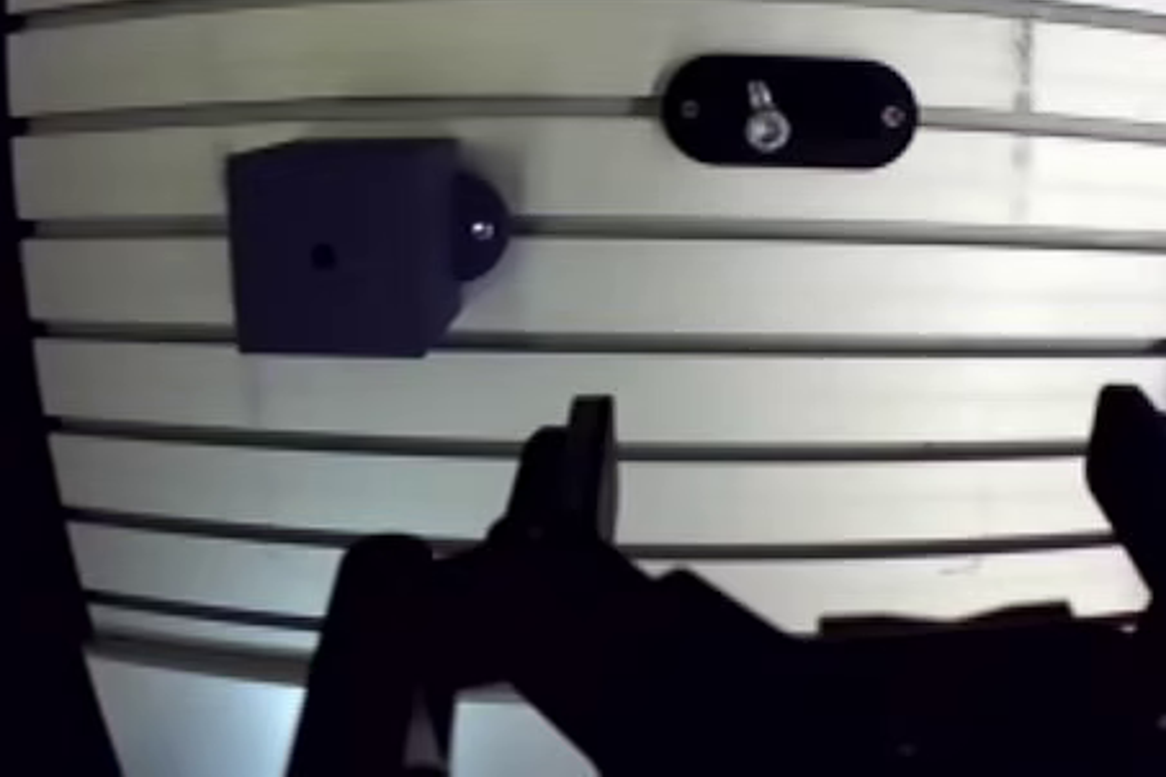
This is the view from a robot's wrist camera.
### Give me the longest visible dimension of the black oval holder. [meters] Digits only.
0.106

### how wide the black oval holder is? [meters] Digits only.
0.045

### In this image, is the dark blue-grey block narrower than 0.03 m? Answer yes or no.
no

